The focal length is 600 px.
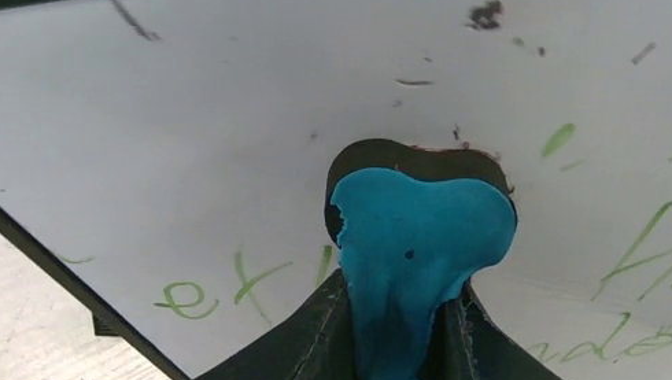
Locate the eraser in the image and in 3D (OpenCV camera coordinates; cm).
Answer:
(413, 246), at (1.6, 1.1, 11.6)

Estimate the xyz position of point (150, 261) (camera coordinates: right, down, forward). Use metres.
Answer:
(-0.046, 0.018, 0.156)

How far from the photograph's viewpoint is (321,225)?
0.143 metres

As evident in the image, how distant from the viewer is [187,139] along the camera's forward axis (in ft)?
0.404

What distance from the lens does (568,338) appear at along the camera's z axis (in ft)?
0.611

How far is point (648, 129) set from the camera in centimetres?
11.5

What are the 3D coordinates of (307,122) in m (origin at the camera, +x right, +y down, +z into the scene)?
(-0.005, -0.013, 0.119)

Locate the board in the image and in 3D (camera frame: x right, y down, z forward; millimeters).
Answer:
(188,88), at (-26, -18, 114)

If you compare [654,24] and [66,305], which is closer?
[654,24]

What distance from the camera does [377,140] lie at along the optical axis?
0.121 metres

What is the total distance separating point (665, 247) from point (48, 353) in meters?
0.242

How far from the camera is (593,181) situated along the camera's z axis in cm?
12.8

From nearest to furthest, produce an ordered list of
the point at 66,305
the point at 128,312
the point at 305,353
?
1. the point at 305,353
2. the point at 128,312
3. the point at 66,305

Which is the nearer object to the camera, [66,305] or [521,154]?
[521,154]

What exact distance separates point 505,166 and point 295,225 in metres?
0.051

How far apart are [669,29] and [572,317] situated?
4.12 inches

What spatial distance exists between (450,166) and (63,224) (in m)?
0.090

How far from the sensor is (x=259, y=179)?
13.1 centimetres

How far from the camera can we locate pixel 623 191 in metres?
0.130
